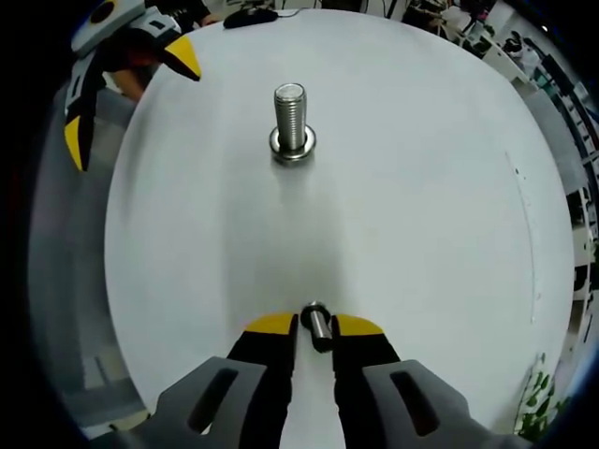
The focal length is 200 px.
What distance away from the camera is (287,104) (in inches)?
3.63

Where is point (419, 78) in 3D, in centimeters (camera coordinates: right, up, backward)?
(16.3, 21.8, -18.8)

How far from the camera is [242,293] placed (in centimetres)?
13.3

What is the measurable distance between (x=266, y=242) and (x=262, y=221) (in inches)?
0.64

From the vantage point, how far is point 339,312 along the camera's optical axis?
13.3 centimetres

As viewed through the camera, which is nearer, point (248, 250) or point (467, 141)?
point (248, 250)

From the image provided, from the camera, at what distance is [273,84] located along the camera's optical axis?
171 mm

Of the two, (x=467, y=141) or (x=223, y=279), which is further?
(x=467, y=141)

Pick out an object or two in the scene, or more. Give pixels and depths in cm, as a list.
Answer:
- large bolt (292, 117): 10.3 cm
- small bolt (314, 316): 12.2 cm

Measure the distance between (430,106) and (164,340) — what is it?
1.244 ft

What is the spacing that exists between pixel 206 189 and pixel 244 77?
0.486 ft

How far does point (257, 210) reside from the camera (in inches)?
5.70

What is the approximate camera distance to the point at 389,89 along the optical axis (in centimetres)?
17.7

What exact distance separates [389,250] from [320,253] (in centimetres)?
5.4

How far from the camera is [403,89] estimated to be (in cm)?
17.9

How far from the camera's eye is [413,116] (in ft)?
0.56

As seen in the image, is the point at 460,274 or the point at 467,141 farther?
the point at 467,141

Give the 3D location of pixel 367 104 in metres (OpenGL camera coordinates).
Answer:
(0.063, 0.129, -0.169)
